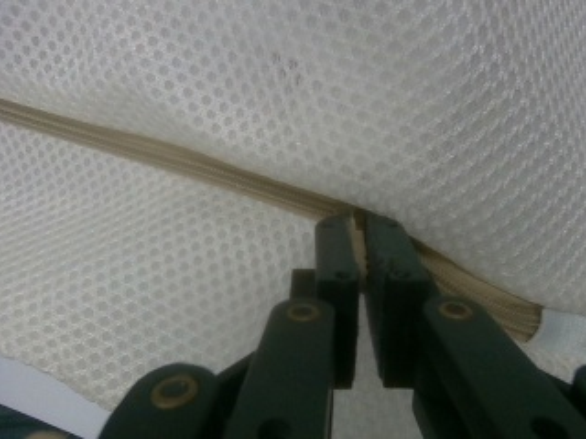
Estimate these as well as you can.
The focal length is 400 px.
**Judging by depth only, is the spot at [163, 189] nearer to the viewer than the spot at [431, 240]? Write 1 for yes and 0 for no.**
0

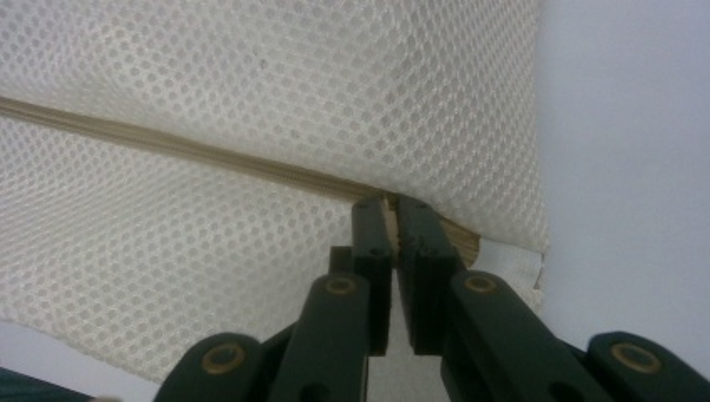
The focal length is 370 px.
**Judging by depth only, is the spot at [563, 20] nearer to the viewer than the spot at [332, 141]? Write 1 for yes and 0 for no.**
0

